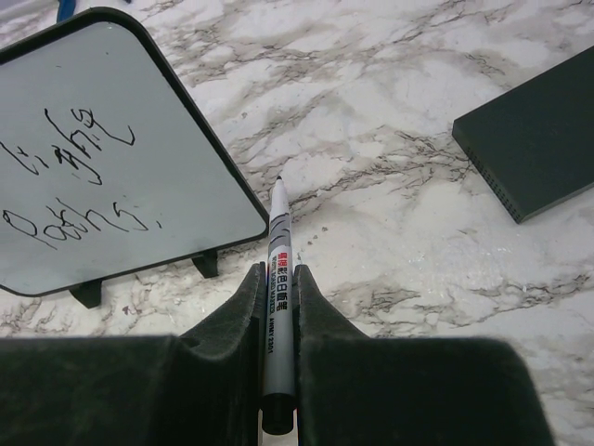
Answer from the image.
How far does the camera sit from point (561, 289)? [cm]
About 27.3 cm from the camera.
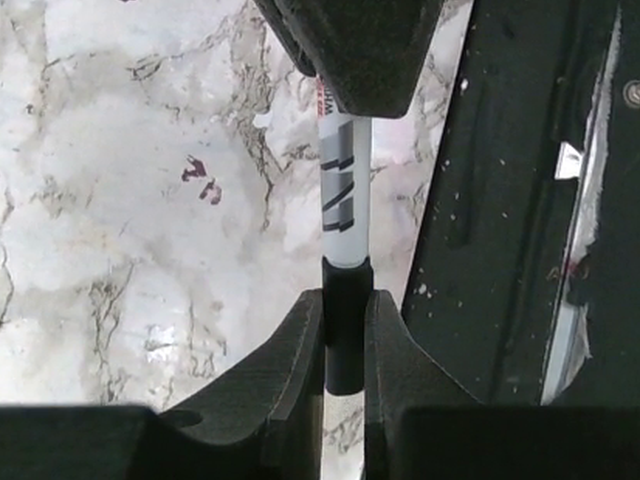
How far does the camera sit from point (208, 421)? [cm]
About 7.3 cm from the camera.
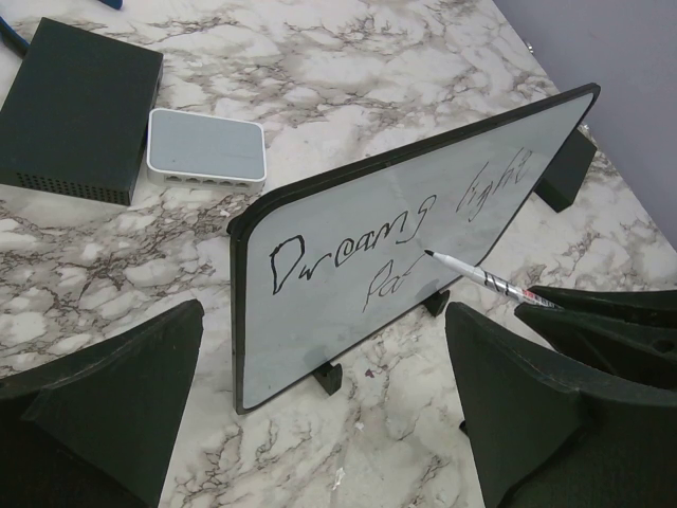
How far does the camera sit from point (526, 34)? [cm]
About 76.9 cm from the camera.
